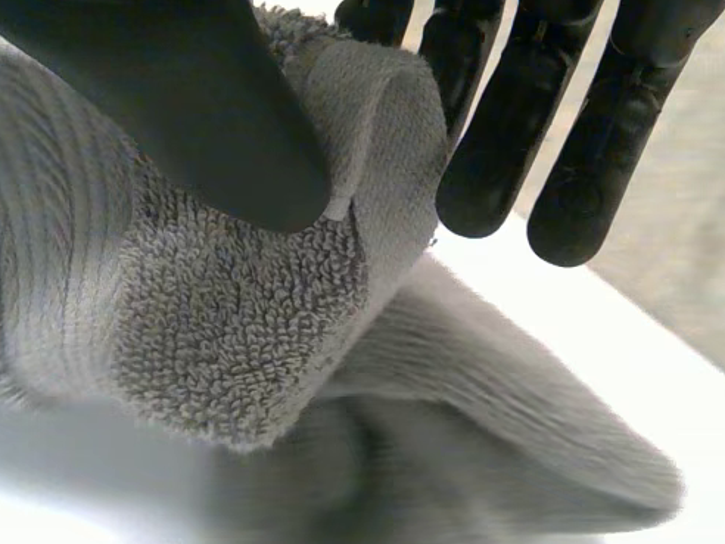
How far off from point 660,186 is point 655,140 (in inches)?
2.07

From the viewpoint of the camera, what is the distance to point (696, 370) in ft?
1.849

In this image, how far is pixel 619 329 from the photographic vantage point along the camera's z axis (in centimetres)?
56.3

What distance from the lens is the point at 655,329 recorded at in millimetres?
614

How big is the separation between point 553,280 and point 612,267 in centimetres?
12.6

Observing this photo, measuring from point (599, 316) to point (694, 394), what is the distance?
4.31 inches

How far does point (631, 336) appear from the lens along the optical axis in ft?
1.843

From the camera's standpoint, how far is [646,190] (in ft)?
2.119

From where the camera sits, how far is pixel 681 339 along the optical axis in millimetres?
624

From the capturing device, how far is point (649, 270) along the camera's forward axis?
0.646 m

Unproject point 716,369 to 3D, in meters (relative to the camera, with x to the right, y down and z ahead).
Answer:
(0.374, 0.103, 0.597)

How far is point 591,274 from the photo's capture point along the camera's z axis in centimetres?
67.8

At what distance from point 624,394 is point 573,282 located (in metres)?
0.205

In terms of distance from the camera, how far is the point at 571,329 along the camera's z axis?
0.504m

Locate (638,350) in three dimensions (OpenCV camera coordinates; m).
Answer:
(0.261, 0.074, 0.538)

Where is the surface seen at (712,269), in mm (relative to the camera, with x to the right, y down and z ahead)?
(374, -3, 601)
